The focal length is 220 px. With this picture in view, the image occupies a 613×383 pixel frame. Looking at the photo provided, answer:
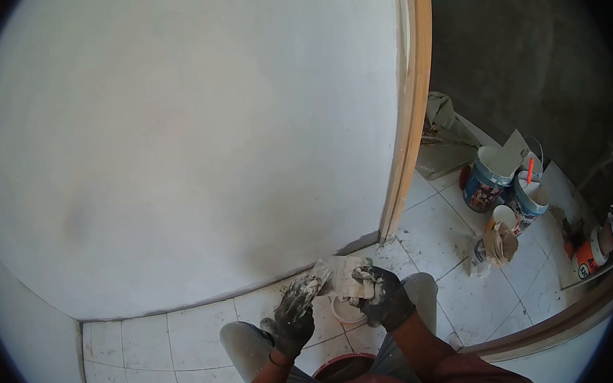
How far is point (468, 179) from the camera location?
118.2 cm

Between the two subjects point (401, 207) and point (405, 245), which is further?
point (405, 245)

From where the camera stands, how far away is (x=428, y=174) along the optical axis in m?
1.411

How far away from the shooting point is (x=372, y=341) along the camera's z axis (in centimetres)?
82.3

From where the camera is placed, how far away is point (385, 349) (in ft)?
1.531

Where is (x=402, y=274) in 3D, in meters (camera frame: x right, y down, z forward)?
(0.508, 0.441, 1.017)

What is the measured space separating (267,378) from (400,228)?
1.111m

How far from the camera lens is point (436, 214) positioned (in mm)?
1210

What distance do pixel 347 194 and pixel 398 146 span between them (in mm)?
258

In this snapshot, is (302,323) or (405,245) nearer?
(302,323)

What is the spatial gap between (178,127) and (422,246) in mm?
1268

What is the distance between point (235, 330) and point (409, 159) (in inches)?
31.93

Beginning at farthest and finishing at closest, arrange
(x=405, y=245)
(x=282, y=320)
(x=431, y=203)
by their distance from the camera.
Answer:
(x=431, y=203) → (x=405, y=245) → (x=282, y=320)

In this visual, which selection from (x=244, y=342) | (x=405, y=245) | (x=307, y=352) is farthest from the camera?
(x=405, y=245)

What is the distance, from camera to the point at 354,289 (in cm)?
36.5

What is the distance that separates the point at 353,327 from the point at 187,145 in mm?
1013

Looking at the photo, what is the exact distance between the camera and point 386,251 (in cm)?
113.5

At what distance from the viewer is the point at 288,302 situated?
0.383 m

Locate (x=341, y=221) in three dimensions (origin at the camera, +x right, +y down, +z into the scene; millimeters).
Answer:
(146, 126, 915)

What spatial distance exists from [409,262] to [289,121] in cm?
99.0

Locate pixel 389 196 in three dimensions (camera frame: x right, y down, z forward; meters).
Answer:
(0.358, 0.022, 0.897)

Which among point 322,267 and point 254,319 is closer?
point 322,267

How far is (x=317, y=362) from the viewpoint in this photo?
0.792 meters
